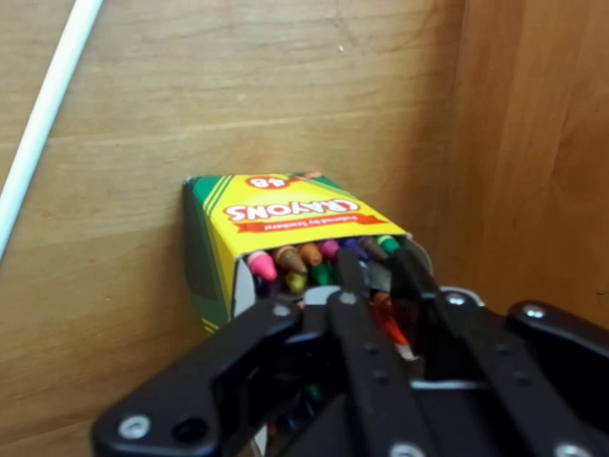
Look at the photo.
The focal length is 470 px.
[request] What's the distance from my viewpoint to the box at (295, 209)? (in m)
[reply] around 0.201 metres
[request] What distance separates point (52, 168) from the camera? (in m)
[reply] around 0.200 metres
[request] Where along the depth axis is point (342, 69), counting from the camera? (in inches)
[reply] around 9.5 inches
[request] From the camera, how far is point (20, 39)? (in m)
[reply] around 0.177 metres
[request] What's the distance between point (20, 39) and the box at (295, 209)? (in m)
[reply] around 0.127 metres
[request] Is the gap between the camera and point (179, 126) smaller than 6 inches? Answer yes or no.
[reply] no
